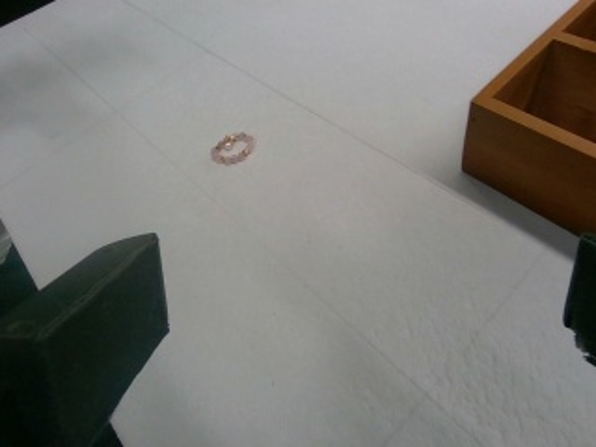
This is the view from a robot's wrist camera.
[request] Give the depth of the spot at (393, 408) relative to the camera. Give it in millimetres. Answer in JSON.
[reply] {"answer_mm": 167}
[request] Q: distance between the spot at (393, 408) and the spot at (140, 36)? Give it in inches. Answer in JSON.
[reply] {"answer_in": 15.1}
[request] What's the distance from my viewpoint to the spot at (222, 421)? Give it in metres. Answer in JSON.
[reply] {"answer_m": 0.182}
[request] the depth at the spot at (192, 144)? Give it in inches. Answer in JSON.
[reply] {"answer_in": 11.3}
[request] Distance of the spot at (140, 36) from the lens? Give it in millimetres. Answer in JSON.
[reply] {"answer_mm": 386}
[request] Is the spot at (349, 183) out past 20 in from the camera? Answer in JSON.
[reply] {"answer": false}
